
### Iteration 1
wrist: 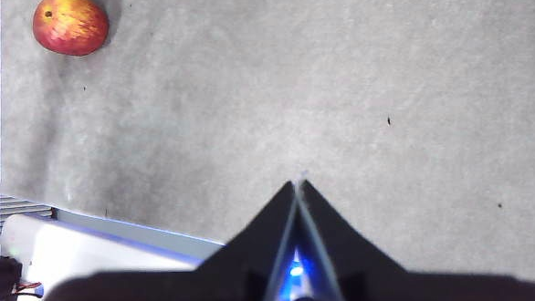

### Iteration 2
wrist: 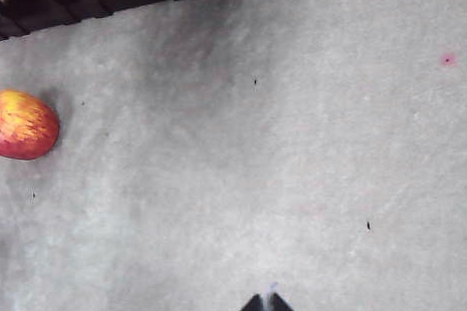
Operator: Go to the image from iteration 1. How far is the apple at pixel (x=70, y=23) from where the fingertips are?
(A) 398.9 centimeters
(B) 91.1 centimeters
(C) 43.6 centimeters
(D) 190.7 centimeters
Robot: (C) 43.6 centimeters
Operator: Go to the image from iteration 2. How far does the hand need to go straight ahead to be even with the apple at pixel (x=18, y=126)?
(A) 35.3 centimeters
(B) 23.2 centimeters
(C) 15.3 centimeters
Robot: (A) 35.3 centimeters
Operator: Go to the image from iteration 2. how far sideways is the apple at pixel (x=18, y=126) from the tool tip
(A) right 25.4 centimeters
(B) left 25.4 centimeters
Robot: (B) left 25.4 centimeters
